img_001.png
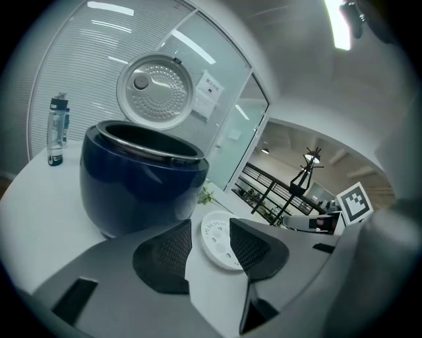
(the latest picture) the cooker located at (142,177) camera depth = 10.1cm
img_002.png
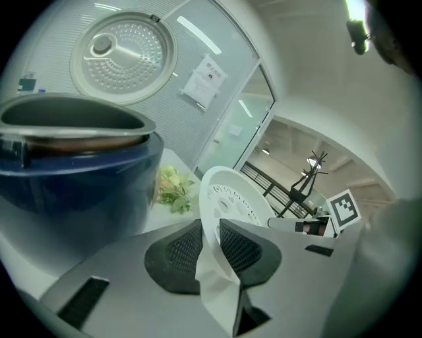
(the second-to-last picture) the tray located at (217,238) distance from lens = 28.0cm
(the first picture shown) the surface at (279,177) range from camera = 438.5cm
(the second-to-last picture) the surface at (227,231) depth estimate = 32.5cm
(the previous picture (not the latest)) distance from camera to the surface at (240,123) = 199.0cm
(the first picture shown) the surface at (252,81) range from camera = 122.5cm
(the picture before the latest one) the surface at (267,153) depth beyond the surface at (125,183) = 471.6cm
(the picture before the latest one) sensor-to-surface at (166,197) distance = 12.5cm
